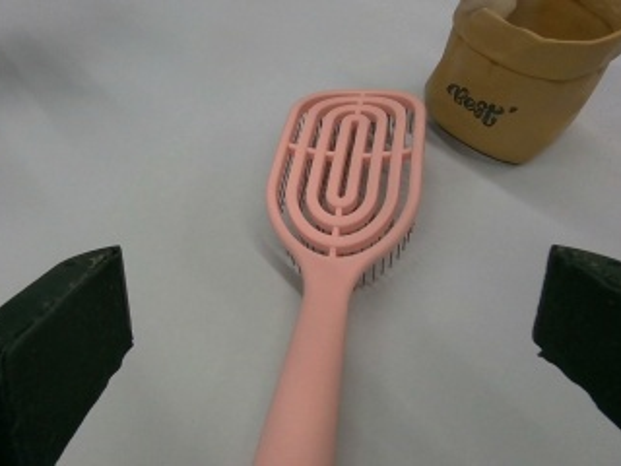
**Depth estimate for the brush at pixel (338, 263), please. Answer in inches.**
It's 7 in away.

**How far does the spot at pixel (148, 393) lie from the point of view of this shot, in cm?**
Close to 18 cm.

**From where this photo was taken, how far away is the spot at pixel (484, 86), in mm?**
214 mm.

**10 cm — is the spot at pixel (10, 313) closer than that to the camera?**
yes

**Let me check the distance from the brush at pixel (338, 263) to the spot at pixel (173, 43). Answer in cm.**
Approximately 25 cm.

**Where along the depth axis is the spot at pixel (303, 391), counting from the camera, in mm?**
Its depth is about 152 mm.

